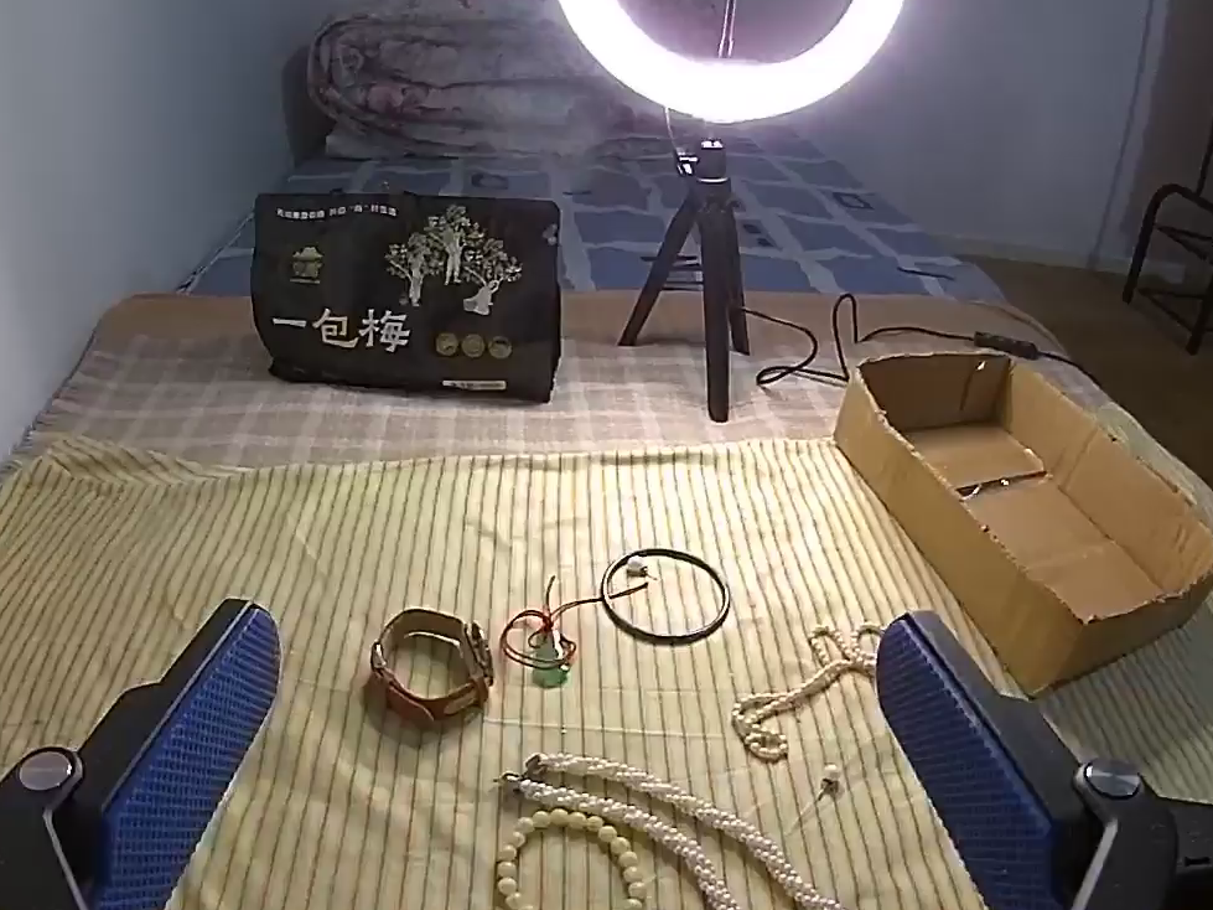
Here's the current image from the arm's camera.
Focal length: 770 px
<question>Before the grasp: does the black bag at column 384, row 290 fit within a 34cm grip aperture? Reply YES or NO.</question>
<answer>YES</answer>
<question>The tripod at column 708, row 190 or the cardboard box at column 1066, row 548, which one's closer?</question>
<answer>the cardboard box</answer>
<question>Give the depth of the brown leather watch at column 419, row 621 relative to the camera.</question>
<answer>37cm</answer>
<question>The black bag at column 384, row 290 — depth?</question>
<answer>55cm</answer>
